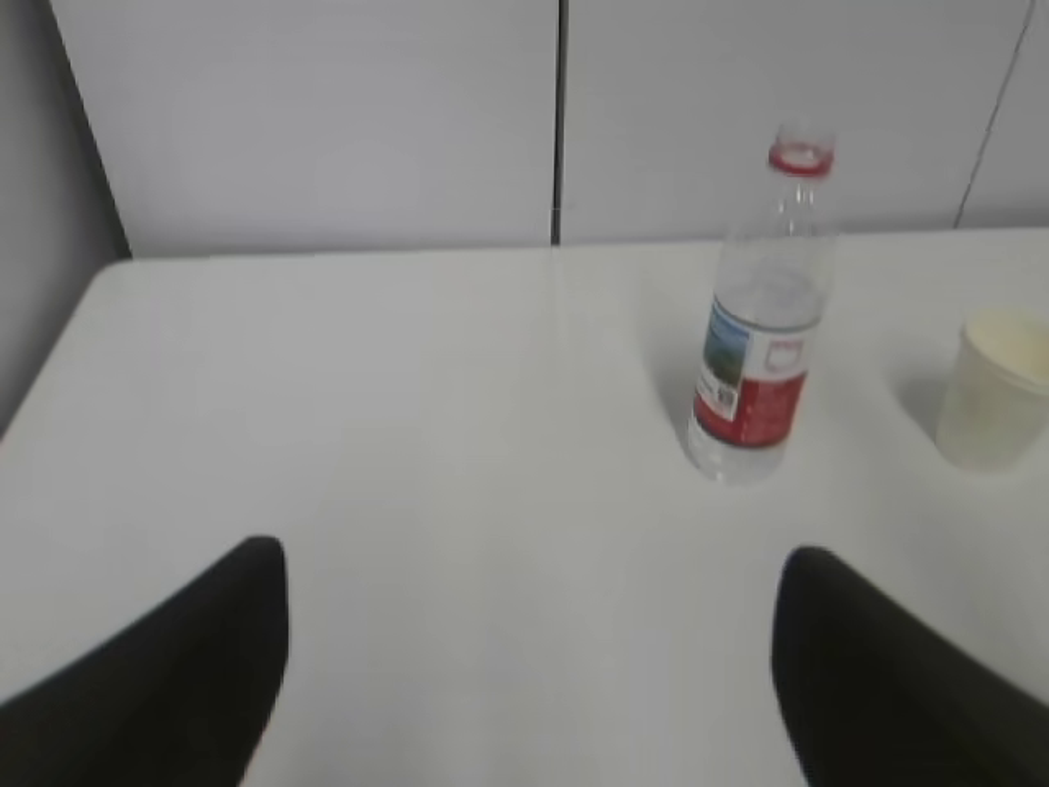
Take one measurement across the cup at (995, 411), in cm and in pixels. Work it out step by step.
True size ≈ 10.2 cm
Endpoints: (980, 470), (1021, 313)
Size in the image = √((1021 − 980)² + (470 − 313)²) = 162 px
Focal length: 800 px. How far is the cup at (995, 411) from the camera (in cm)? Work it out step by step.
Depth = focal length × true size / size in the image = 800 × 10.2 / 162 = 50.4 cm
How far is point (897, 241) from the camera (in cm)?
76.8
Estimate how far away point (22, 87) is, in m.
0.64
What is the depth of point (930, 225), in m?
0.80
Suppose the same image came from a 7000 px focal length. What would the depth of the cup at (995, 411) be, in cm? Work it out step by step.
Depth = focal length × true size / size in the image = 7000 × 10.2 / 162 = 440.7 cm
